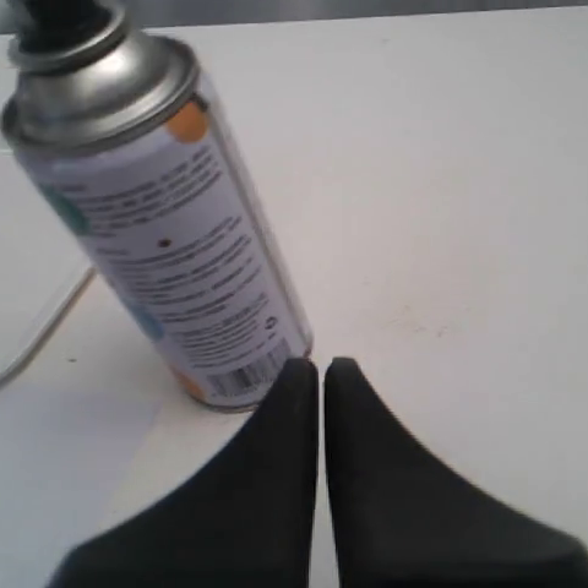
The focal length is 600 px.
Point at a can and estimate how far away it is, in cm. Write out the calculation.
Position in the image: (153, 233)
Opposite edges: (80, 243), (229, 132)
Size in the image = sqrt((229 - 80)**2 + (243 - 132)**2) = 186 px
Actual size ~ 5.4 cm
Distance = focal length * actual size / size in the image = 600 * 5.4 / 186 = 17.4 cm
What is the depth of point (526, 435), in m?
0.211
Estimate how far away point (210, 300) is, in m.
0.195
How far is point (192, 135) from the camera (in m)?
0.163
